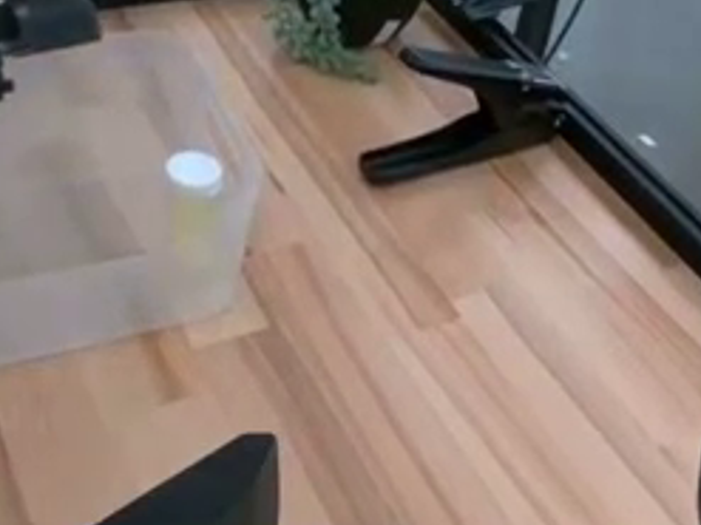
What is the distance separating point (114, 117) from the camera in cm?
57.3

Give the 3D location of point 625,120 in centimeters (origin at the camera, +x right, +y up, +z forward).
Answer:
(67.1, 34.3, 221.8)

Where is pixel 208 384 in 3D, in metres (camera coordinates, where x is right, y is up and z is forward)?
(-0.066, -0.058, 0.439)

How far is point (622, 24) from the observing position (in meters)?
2.583

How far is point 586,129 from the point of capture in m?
0.601

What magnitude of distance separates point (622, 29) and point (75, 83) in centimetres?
224.1

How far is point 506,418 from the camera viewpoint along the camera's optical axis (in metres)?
0.446

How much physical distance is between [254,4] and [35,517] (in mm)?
438

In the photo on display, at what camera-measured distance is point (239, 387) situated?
1.442ft

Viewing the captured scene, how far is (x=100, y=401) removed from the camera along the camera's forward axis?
0.425 meters

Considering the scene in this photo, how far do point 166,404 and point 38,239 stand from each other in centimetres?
12.8

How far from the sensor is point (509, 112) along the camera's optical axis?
1.896ft

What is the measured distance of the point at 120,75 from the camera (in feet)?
1.991

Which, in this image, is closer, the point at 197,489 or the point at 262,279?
the point at 197,489

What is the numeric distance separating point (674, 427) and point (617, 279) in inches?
4.13

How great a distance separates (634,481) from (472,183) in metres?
0.222

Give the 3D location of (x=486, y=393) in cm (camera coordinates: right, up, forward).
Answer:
(6.8, -6.5, 45.5)

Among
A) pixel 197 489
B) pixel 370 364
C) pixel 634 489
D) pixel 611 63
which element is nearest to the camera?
pixel 197 489

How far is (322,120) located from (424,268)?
14.2cm

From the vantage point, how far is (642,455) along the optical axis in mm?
438

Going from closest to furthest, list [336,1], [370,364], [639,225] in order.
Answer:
[370,364]
[639,225]
[336,1]

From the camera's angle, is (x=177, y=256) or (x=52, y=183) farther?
(x=52, y=183)

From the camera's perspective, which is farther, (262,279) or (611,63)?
(611,63)
